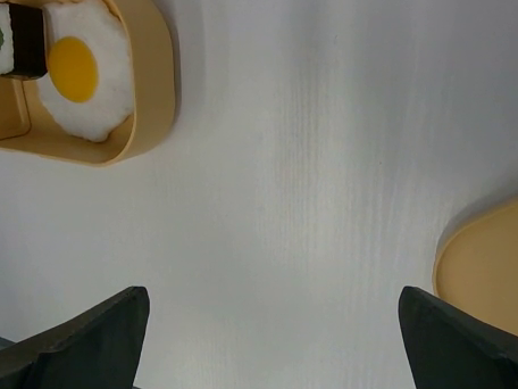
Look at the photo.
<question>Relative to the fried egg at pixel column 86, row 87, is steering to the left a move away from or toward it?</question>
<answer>toward</answer>
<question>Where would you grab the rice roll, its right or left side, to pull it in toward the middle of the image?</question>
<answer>right</answer>
